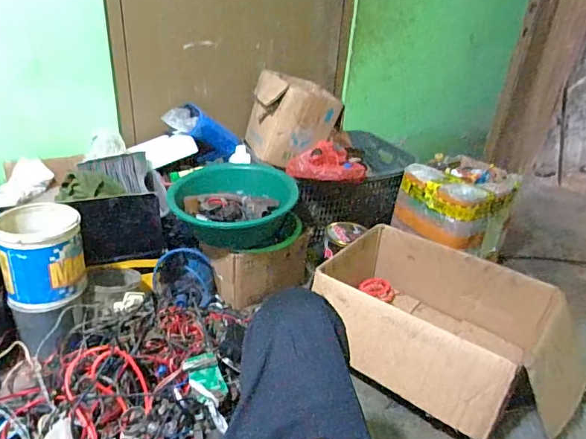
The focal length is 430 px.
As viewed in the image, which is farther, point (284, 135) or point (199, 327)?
point (284, 135)

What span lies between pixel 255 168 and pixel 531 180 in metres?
1.608

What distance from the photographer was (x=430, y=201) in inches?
52.76

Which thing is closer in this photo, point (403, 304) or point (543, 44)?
point (403, 304)

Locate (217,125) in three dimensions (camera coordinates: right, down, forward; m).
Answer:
(-0.249, -0.306, 1.386)

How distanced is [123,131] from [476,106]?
55.64 inches

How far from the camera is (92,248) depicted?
1141 mm

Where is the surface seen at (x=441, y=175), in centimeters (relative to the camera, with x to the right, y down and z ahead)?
(47.0, -13.9, 141.8)

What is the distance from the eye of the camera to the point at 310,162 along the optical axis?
4.082 feet

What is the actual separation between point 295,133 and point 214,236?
415mm

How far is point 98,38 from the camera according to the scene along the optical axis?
4.044 ft

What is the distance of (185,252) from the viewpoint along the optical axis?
1239mm

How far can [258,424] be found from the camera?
493 millimetres

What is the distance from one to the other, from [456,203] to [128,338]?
963 mm

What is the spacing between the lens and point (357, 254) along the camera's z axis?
1257mm

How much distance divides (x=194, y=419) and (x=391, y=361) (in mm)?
438

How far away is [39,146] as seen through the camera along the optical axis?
127.3 cm

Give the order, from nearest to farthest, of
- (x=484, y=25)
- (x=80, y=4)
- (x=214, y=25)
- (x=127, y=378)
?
1. (x=127, y=378)
2. (x=80, y=4)
3. (x=214, y=25)
4. (x=484, y=25)

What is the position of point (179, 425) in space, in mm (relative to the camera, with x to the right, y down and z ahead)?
(-233, 422, 856)

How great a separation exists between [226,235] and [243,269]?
0.110m

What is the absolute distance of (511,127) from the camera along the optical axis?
1.919 meters

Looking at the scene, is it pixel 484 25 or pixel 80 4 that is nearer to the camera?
pixel 80 4

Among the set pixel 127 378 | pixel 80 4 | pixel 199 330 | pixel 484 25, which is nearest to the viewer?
pixel 127 378
